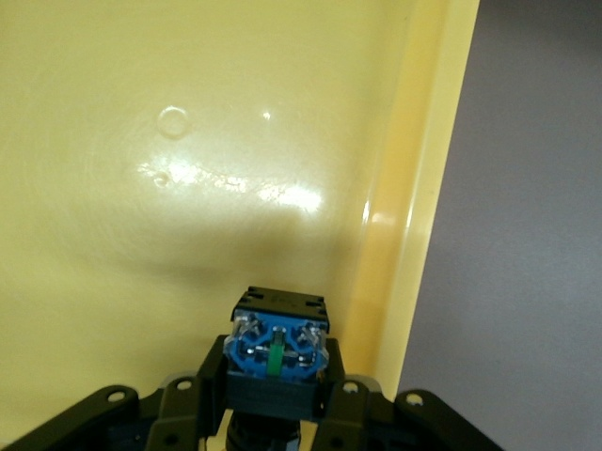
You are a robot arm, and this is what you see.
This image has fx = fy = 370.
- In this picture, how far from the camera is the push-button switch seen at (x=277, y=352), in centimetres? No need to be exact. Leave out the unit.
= 13
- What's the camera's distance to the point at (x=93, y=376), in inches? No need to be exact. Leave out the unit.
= 7
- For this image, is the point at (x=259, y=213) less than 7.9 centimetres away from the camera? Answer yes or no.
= No.
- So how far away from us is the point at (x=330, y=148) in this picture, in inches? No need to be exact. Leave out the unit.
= 8
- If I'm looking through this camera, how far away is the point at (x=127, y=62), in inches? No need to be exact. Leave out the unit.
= 7
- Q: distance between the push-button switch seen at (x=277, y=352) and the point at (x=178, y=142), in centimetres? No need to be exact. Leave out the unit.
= 12
